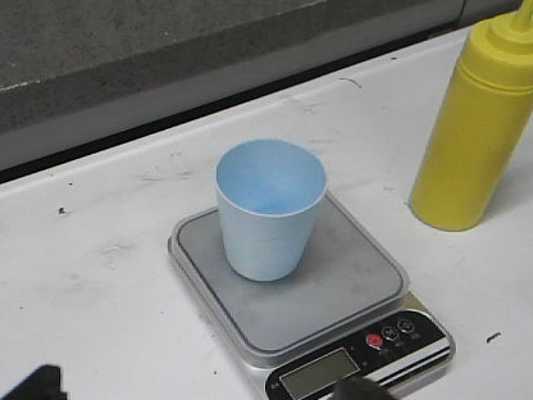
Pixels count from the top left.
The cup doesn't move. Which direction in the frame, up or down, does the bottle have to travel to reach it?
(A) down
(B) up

A

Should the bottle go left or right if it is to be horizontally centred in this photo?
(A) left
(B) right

A

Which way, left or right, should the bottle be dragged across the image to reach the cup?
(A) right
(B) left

B

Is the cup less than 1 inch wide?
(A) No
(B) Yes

A

